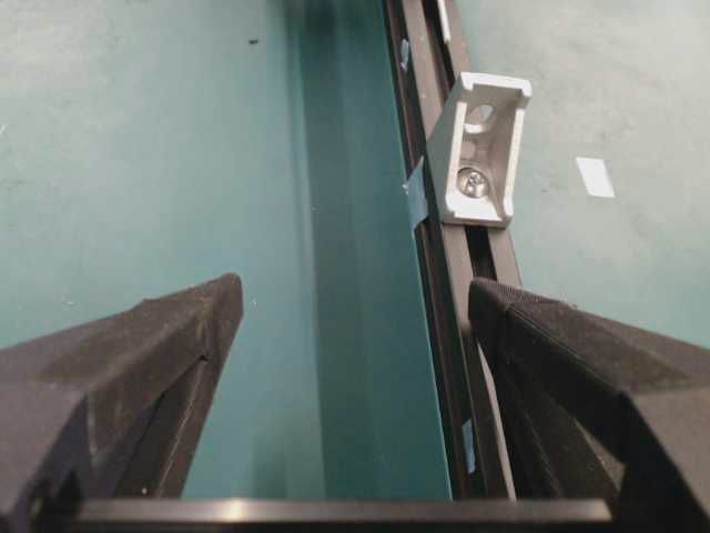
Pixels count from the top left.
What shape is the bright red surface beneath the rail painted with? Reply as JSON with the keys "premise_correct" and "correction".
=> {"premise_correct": false, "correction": "The surface is green-teal, not bright red."}
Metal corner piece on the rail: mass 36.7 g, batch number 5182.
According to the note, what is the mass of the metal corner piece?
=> 36.7 g
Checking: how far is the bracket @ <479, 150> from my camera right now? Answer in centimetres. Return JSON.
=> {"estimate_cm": 19}
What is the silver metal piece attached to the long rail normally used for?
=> Joining or bracing parts at a right angle
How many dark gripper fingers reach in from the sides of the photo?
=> Two
